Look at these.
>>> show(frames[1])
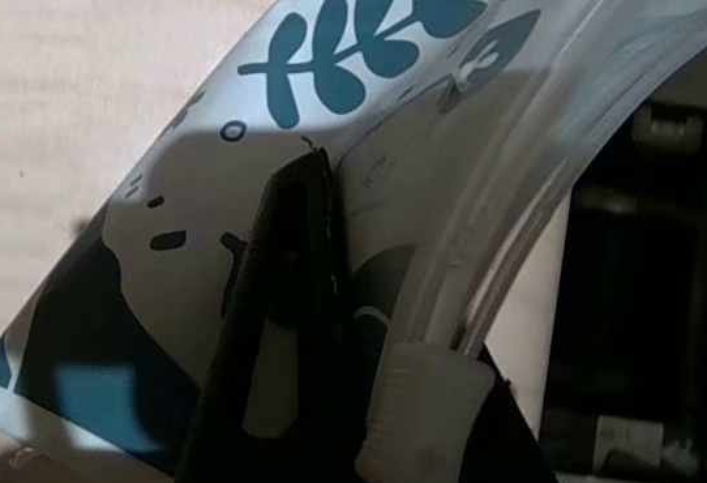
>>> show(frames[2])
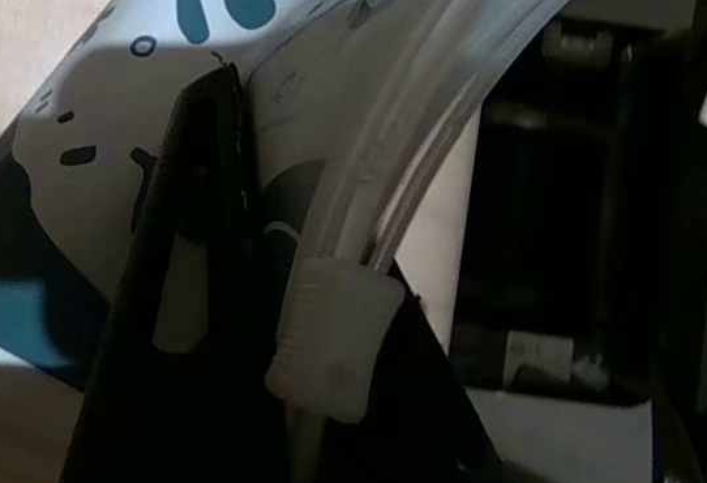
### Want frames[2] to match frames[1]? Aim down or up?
up

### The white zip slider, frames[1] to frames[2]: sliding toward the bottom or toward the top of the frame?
toward the top

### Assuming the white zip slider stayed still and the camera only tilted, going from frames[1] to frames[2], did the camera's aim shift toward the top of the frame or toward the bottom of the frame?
toward the bottom of the frame

